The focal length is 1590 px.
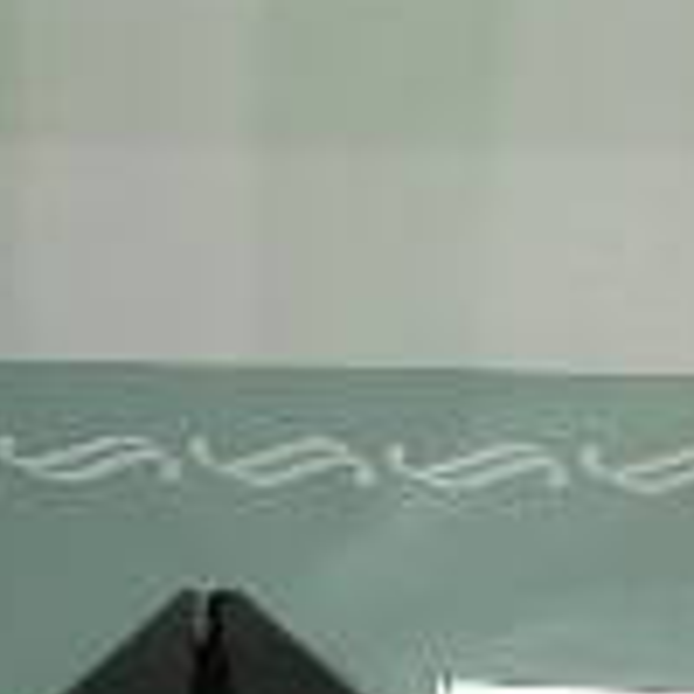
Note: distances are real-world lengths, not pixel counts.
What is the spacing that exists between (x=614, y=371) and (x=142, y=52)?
103 millimetres

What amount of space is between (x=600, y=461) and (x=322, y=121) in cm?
8.5

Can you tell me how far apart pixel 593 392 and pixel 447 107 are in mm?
62

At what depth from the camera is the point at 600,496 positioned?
0.304 m

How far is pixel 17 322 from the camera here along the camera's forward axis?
27.8 cm

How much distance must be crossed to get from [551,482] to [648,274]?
0.145ft

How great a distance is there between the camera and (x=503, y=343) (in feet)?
0.947

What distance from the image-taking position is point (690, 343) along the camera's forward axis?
0.951ft

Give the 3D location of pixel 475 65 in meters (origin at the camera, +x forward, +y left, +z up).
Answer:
(0.266, -0.021, 0.047)

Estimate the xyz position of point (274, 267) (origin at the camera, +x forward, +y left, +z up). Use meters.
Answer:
(0.279, 0.013, 0.014)

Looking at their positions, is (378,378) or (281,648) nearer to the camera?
(281,648)

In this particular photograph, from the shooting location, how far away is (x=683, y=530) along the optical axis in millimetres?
306

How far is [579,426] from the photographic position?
298 mm

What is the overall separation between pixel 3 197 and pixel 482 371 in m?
0.092

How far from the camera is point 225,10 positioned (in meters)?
0.258

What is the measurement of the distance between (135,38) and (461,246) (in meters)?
0.067

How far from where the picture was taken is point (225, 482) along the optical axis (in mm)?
296

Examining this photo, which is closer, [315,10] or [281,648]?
[281,648]

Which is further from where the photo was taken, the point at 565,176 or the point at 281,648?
the point at 565,176

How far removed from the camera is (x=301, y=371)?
0.287 metres

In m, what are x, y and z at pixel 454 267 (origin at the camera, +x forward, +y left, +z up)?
(0.281, -0.019, 0.014)
